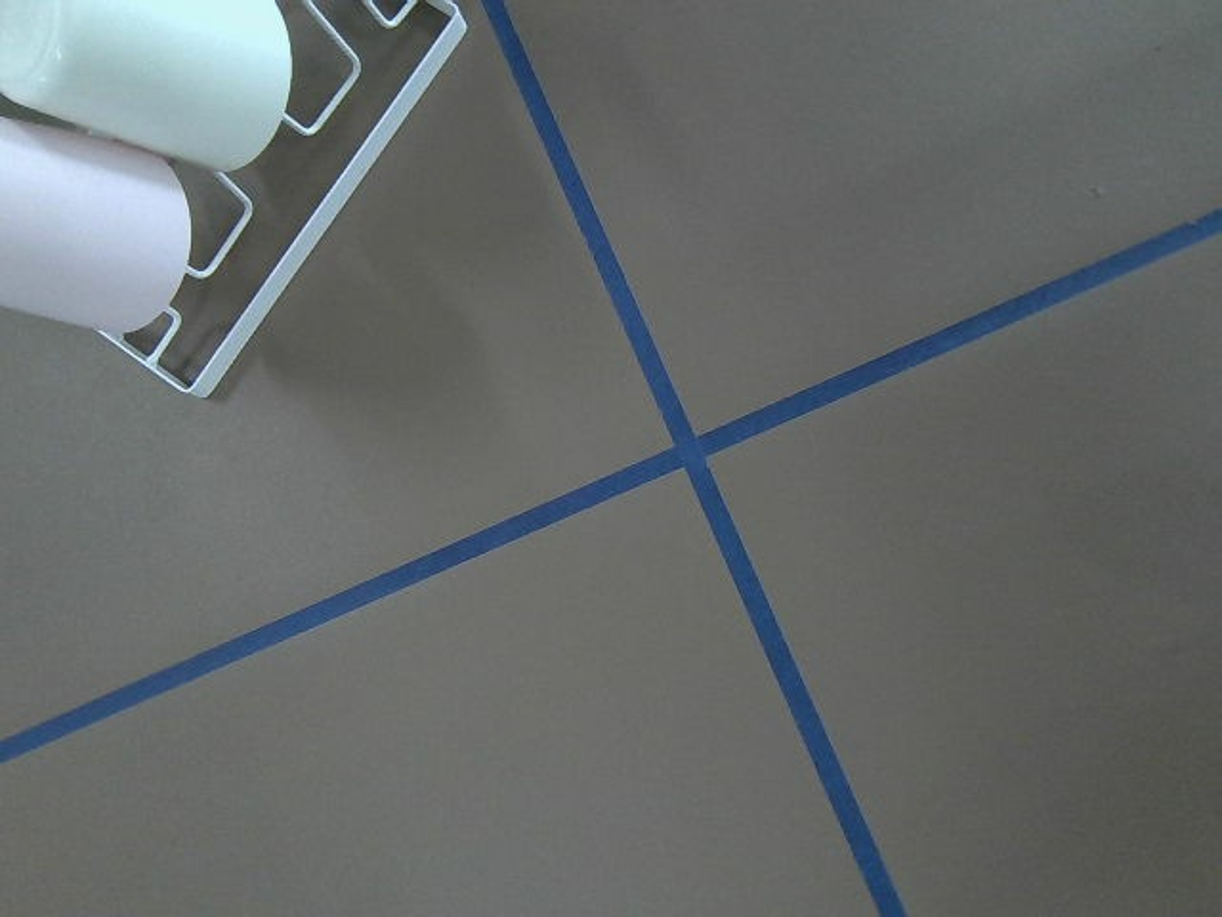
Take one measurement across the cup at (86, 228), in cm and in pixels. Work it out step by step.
Physical size ~ 6.8 cm
Edge pixels: (69, 322), (103, 139)
Size in the image = sqrt((103 - 69)**2 + (322 - 139)**2) = 186 px
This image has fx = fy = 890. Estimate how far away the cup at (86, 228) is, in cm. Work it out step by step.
Distance = focal length * physical size / size in the image = 890 * 6.8 / 186 = 32.5 cm
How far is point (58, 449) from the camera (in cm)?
44.1
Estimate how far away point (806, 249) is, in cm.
39.8
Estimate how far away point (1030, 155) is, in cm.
38.9
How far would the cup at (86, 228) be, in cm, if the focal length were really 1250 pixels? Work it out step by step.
Distance = focal length * physical size / size in the image = 1250 * 6.8 / 186 = 45.7 cm
